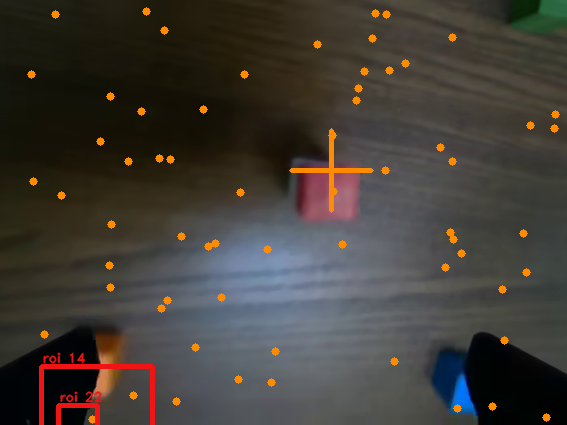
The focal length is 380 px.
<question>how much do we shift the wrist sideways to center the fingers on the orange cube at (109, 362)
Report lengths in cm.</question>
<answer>10.1 cm left</answer>
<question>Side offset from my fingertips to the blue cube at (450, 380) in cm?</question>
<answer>10.7 cm right</answer>
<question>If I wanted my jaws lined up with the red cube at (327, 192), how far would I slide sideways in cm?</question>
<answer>1.7 cm right</answer>
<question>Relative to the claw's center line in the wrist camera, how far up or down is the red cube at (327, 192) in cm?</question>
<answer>0.5 cm up</answer>
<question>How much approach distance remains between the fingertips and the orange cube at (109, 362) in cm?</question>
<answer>About 7.9 cm</answer>
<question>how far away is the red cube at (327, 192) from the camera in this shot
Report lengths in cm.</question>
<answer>About 17.6 cm</answer>
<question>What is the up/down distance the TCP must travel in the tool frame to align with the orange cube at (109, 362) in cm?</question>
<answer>9.8 cm down</answer>
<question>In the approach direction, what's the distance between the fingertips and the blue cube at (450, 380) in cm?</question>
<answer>About 11.0 cm</answer>
